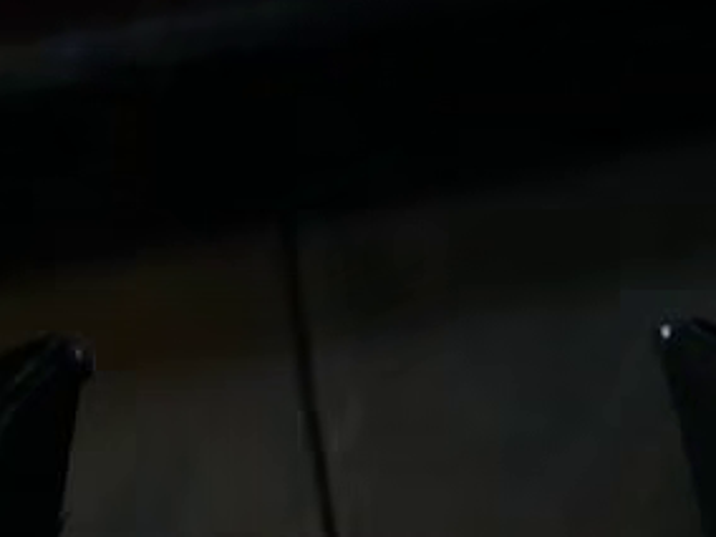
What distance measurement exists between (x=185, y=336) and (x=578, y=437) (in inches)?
5.14

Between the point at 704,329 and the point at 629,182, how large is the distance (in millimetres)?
159

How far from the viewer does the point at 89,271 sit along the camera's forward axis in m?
0.245

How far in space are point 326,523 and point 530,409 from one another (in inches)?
2.85

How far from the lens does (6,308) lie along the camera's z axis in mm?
245

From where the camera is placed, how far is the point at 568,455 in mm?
329

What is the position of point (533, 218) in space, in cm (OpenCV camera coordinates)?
(4.4, -1.3, 26.2)

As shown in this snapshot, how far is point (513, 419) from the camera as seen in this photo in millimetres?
312

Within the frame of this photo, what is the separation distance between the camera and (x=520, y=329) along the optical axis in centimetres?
28.7

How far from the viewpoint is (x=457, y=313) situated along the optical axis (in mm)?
278

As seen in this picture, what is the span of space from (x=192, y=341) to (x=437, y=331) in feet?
0.214

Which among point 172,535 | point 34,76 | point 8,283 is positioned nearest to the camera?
point 34,76

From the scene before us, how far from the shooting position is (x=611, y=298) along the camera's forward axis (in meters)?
0.287

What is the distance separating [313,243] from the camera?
0.251 meters

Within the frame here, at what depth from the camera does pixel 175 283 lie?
0.252 m

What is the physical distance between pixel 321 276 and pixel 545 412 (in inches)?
3.68

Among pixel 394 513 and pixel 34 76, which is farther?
pixel 394 513

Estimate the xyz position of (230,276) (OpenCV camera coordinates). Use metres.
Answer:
(-0.031, 0.002, 0.253)

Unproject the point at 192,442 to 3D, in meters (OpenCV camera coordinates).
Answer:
(-0.046, 0.048, 0.290)

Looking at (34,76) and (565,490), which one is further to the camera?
(565,490)

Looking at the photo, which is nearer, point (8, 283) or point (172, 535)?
point (8, 283)

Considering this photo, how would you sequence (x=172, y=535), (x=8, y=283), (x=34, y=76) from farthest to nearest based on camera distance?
(x=172, y=535) > (x=8, y=283) > (x=34, y=76)
